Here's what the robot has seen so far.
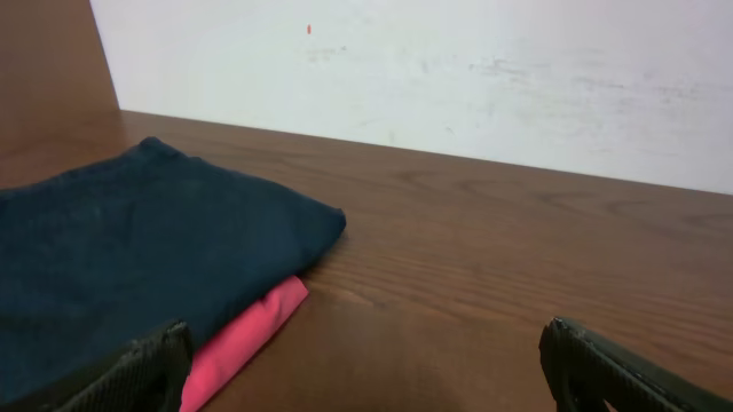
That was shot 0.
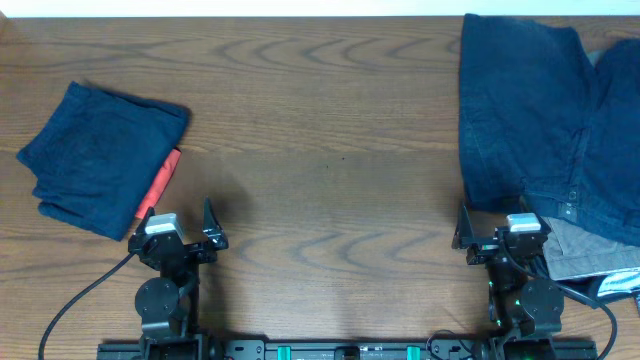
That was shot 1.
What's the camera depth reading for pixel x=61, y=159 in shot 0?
Roughly 49.8 centimeters.

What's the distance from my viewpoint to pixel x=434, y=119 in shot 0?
Depth: 58.9 centimeters.

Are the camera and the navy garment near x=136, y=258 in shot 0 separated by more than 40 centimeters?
No

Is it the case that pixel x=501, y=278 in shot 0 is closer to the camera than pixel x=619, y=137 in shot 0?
Yes

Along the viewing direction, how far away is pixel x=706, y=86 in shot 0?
Roughly 50.5 centimeters.

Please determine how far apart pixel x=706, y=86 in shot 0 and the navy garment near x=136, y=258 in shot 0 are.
About 69.9 centimeters apart.

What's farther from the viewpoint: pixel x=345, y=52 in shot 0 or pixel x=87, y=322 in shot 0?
Pixel x=345, y=52 in shot 0, by depth.

